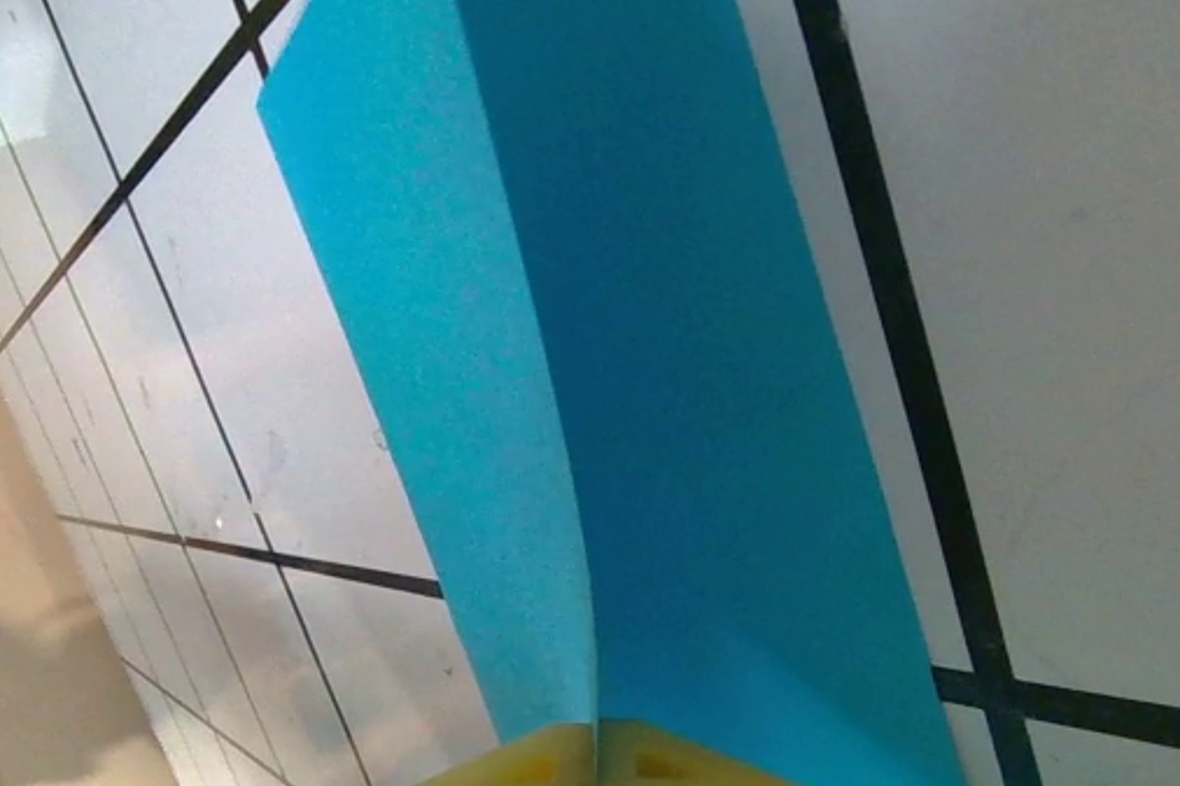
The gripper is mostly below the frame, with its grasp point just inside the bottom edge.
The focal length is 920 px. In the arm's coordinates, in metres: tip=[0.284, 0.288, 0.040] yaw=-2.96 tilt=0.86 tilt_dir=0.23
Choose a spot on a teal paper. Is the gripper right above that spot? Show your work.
Teal paper: pixel (586, 94)
Where the gripper would land: (695, 699)
Offset right in the picture ≈ -0.017 m
Offset up in the picture ≈ 0.061 m
Picture right, in the arm's axes = (cos(yaw), sin(yaw)) = (cos(-2.96), sin(-2.96)) = (-0.984, -0.181)
Picture up, in the arm's axes = (-sin(yaw), cos(yaw)) = (0.181, -0.984)
Move = offset right * picture right + offset up * picture up = -0.017 * (-0.984, -0.181) + 0.061 * (0.181, -0.984) = (0.028, -0.057) m
Target = tip + move = (0.284, 0.288) + (0.028, -0.057) = (0.312, 0.231) m
Length of the move = sqrt(0.028^2 + (-0.057)^2) = 0.064 m
Lined up (within 0.02 m)? 0.064 >= 0.02, so no
